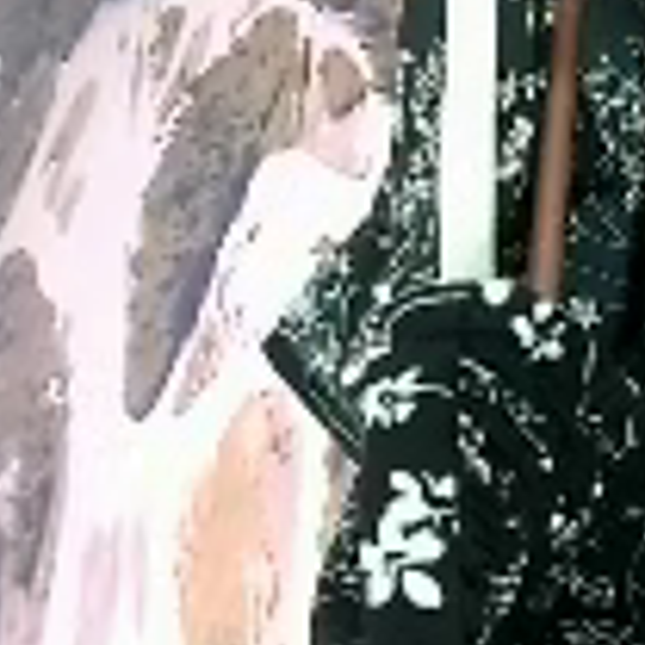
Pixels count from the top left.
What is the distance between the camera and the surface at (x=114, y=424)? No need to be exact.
468mm
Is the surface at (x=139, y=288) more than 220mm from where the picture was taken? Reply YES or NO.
YES
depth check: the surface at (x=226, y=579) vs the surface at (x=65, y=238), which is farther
the surface at (x=65, y=238)
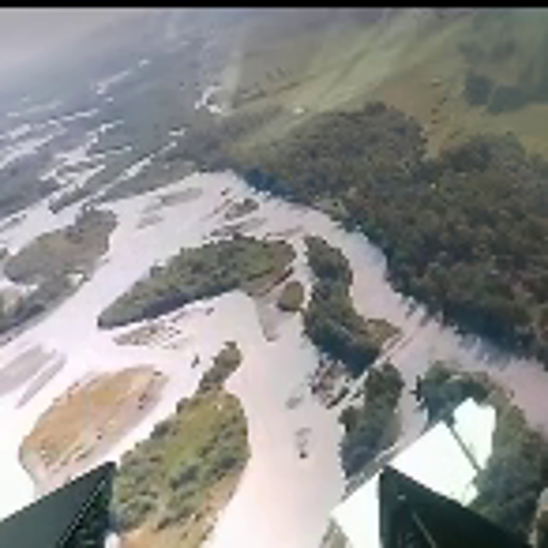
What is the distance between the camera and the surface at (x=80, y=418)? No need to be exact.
505mm
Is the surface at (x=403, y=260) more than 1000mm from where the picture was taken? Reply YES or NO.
NO
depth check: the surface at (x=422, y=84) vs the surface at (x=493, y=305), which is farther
the surface at (x=422, y=84)
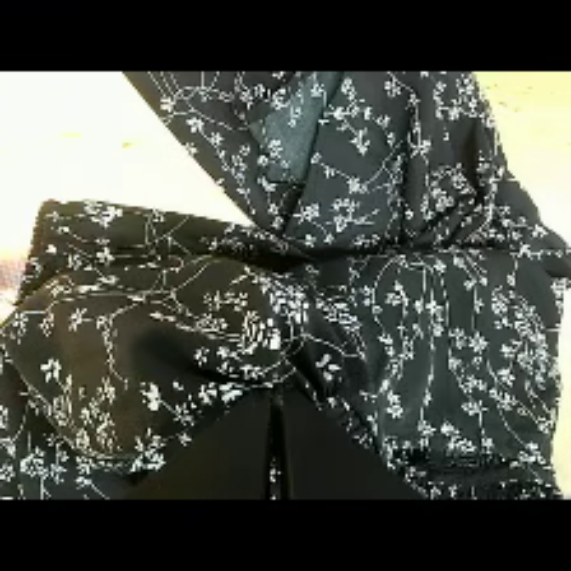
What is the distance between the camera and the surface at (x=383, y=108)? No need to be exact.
351mm
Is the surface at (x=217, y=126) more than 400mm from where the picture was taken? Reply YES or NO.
NO
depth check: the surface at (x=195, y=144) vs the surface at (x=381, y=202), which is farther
the surface at (x=381, y=202)
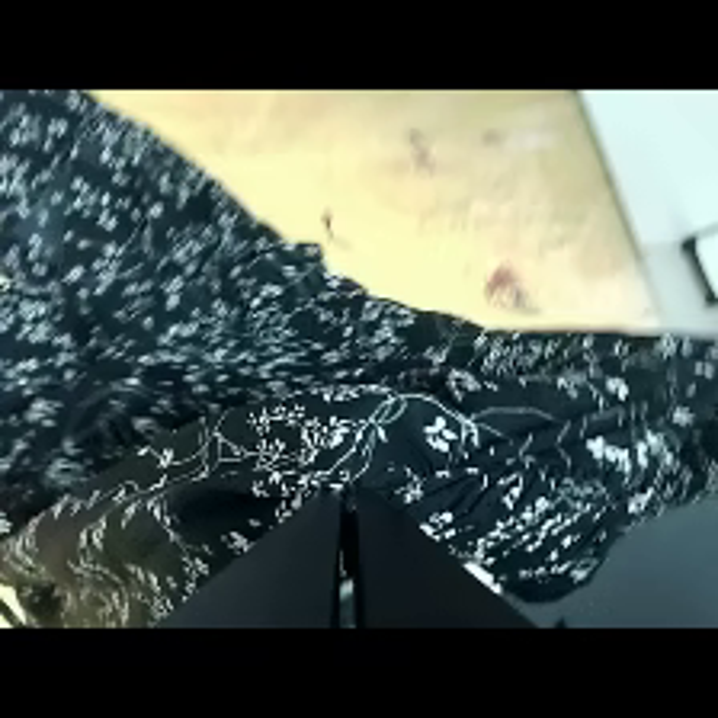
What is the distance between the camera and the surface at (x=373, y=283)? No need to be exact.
757mm
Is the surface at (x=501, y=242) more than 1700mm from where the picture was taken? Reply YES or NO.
NO
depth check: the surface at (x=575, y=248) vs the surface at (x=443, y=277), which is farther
the surface at (x=575, y=248)
